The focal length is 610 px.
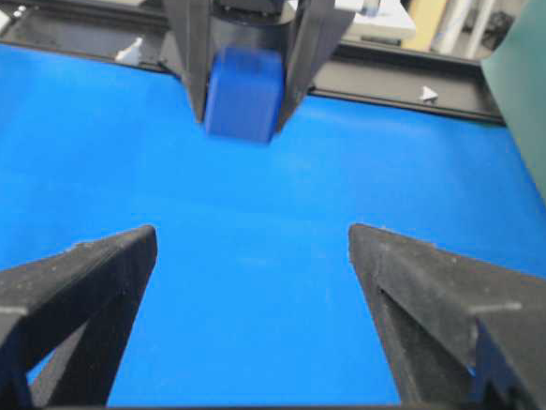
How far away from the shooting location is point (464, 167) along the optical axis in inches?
27.70

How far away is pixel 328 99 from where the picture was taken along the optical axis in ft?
2.49

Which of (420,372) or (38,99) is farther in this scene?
(38,99)

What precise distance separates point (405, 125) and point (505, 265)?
22.9 centimetres

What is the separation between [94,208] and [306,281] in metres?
0.20

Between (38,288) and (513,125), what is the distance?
0.78 meters

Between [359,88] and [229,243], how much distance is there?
0.35m

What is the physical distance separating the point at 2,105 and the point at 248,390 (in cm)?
41.0

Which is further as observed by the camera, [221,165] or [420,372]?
[221,165]

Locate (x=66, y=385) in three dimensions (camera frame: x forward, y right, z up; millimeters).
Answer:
(117, -40, -35)

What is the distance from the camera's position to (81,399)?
115mm

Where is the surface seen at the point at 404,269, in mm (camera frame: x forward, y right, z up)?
(117, 25, -12)

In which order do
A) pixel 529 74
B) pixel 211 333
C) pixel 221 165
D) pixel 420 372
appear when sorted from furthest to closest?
1. pixel 529 74
2. pixel 221 165
3. pixel 211 333
4. pixel 420 372

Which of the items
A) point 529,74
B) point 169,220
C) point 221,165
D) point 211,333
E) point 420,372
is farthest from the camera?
point 529,74

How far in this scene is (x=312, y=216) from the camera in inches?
23.49

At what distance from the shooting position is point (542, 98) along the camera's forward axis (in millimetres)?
741

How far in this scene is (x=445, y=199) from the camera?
652 mm

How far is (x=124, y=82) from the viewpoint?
714 mm

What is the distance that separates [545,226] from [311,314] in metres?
0.30

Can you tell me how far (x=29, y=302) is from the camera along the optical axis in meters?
0.09

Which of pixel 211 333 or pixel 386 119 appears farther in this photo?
pixel 386 119

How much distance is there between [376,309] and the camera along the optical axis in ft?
0.45

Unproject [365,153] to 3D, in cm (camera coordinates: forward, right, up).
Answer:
(68.9, 10.5, 5.8)
